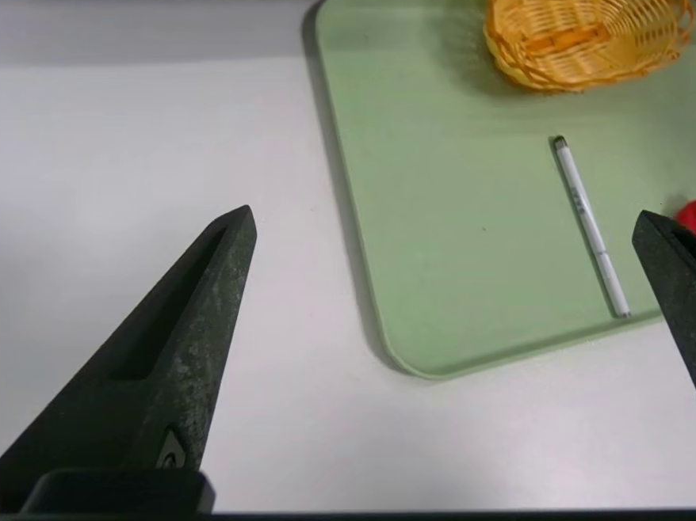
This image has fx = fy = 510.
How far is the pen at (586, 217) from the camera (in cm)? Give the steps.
Actual size: about 13.8 cm
Endpoints: (556, 136), (624, 317)
Size in pixels = sqrt((624 - 556)^2 + (317 - 136)^2) = 193 px
Distance = focal length * actual size / size in pixels = 510 * 13.8 / 193 = 36.5 cm
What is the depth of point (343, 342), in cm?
29.9
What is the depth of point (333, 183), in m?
0.32
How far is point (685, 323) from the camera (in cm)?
10.1
